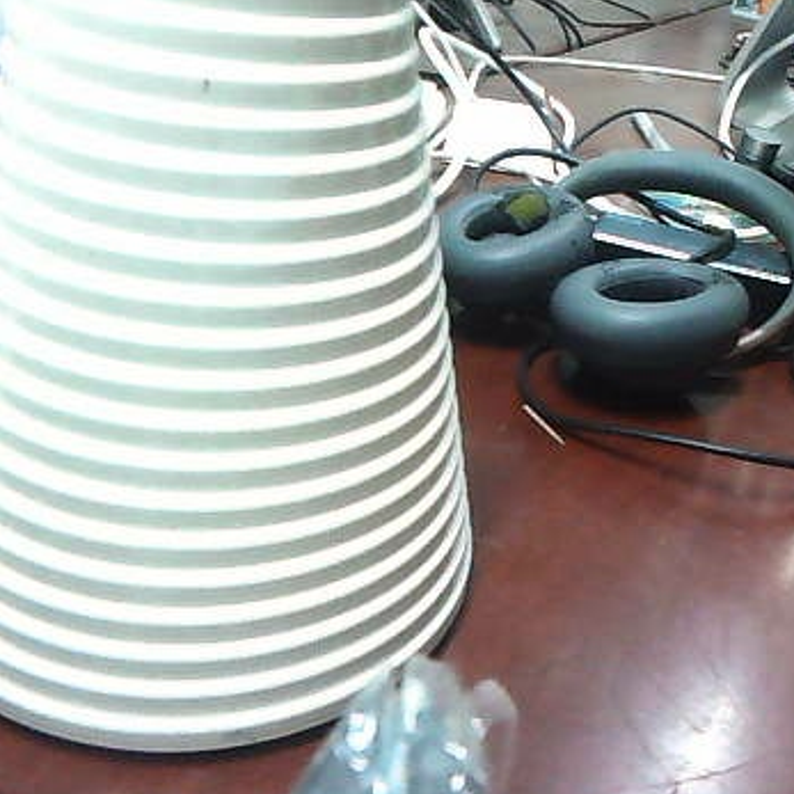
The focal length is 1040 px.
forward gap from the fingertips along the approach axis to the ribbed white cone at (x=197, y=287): 14.4 cm
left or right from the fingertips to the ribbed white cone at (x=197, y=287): left
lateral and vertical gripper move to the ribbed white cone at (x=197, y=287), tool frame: left 5.9 cm, down 3.1 cm
